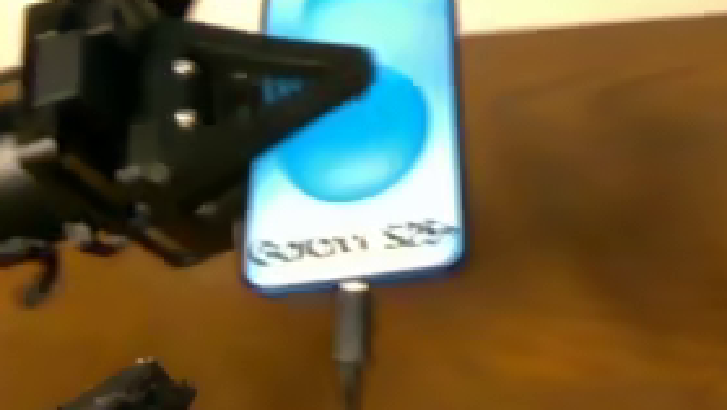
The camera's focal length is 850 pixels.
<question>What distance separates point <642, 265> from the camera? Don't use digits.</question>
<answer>Twenty inches</answer>
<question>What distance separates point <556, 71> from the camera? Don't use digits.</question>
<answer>Twenty-seven inches</answer>
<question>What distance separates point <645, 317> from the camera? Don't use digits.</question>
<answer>Nineteen inches</answer>
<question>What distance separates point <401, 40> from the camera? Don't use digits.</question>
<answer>Twelve inches</answer>
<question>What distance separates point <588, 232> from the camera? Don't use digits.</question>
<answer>Twenty-two inches</answer>
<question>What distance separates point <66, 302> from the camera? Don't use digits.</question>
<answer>Twenty-nine inches</answer>
